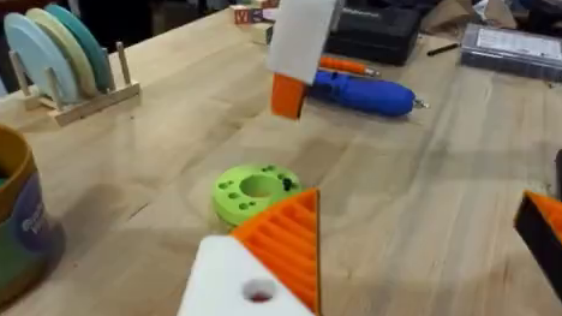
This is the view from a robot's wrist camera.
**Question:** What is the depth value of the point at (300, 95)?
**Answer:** ~13.1 in

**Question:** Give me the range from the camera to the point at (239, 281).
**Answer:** ~5.5 in

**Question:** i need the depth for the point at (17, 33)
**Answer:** ~21.4 in

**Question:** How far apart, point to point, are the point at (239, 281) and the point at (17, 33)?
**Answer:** ~20.8 in

